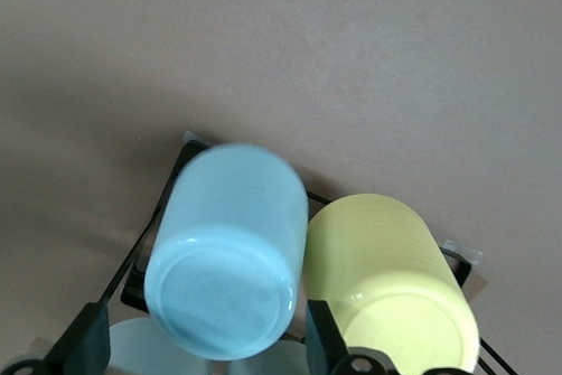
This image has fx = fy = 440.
Query: From this vantage point, how far off is the blue cup at (228, 250)?
Result: About 16.2 cm.
Query: Which way should you move, and how far in each direction, so you point directly at the blue cup at (228, 250)?
Result: 0.8 cm right, 2.6 cm up.
